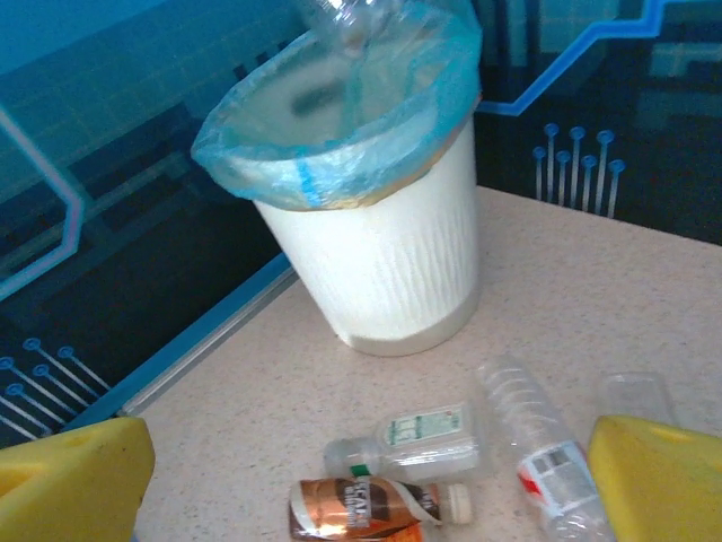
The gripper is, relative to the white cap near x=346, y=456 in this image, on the right.
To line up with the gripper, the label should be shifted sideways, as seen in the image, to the left.
